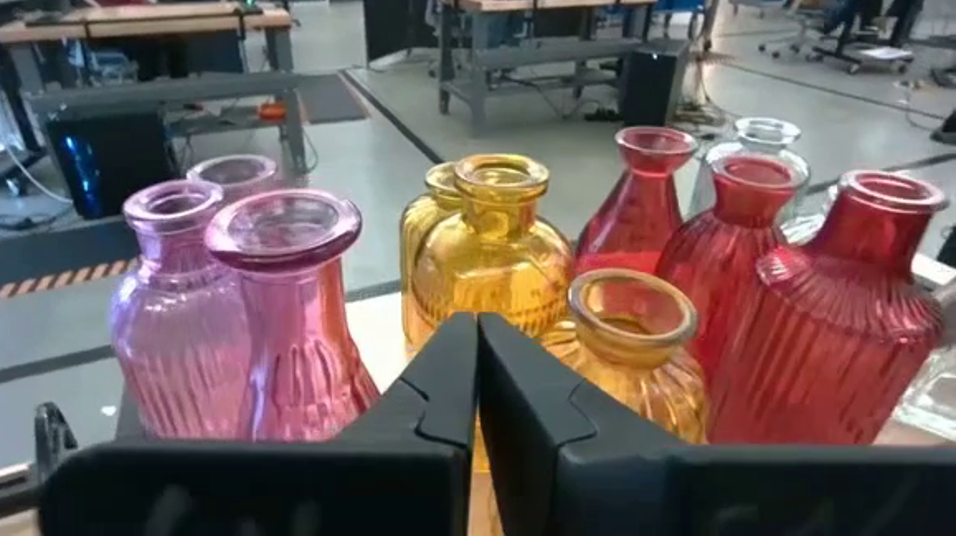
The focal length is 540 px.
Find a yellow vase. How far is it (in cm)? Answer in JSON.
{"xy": [619, 338], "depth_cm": 14.3}
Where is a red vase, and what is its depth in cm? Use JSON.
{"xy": [841, 327], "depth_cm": 18.3}
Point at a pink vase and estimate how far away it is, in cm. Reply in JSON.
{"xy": [283, 233], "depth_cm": 11.9}
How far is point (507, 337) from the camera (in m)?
0.09
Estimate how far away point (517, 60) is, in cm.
344.1
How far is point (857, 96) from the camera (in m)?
4.26
